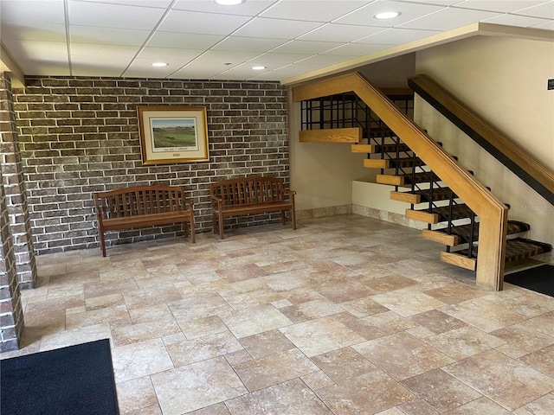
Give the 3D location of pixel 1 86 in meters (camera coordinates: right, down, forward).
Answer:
(-2.53, -1.11, 3.79)

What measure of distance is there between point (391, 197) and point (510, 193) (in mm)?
1416

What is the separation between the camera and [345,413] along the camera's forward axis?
2.21 meters

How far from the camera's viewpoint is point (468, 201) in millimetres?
3969

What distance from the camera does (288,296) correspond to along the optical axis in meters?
3.83

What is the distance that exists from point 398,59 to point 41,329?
6.97m

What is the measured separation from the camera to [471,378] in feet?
8.20

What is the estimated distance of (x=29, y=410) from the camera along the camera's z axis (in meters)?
2.36

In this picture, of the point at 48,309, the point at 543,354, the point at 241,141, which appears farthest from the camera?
the point at 241,141

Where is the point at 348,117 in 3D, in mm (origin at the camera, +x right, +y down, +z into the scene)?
(1266, -1604, 7332)

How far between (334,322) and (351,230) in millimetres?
3219

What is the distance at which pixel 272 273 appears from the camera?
4.49 metres

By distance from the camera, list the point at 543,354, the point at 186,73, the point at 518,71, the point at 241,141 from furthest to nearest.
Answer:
the point at 241,141 → the point at 186,73 → the point at 518,71 → the point at 543,354

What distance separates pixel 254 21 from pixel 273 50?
3.67 ft

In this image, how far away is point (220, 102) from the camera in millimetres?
6379

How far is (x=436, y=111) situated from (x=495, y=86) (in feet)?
3.03

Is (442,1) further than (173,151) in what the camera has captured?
No

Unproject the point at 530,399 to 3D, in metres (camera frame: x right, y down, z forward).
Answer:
(1.40, 1.06, 2.29)

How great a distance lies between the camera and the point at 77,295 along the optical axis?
4.05 meters

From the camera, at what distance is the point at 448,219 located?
4281 millimetres

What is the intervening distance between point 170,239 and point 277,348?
365cm

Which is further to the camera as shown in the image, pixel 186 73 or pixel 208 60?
pixel 186 73
